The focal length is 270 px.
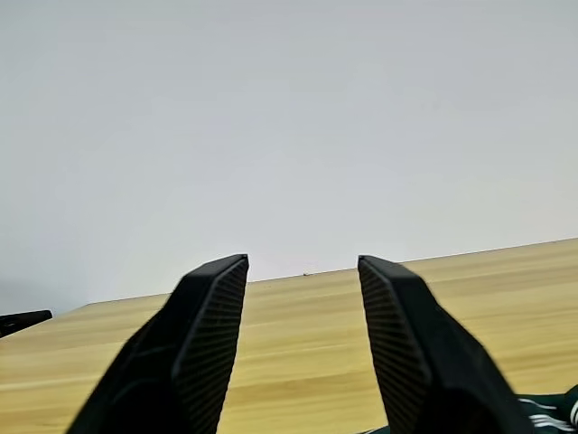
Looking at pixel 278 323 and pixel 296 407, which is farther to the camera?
pixel 278 323

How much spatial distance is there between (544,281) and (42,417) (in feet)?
2.699

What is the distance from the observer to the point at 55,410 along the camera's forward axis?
0.319 meters

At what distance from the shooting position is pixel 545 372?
27.8 centimetres

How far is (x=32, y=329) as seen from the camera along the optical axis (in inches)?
25.32

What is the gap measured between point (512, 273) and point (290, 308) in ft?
1.614

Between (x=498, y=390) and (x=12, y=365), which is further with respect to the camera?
(x=12, y=365)

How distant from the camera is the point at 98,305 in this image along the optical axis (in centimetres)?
81.6

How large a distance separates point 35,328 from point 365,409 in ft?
2.580

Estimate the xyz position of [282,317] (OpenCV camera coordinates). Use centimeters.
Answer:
(-2.2, 16.5, 53.9)

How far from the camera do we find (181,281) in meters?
0.072

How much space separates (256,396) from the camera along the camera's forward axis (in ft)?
1.011

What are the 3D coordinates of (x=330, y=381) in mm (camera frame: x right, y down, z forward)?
(43, 171, 320)

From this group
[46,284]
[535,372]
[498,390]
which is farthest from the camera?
[46,284]

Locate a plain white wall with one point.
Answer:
(289, 117)

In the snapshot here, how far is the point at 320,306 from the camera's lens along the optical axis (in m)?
0.568

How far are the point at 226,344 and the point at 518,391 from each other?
1.050 ft

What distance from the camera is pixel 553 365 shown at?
28.7 cm
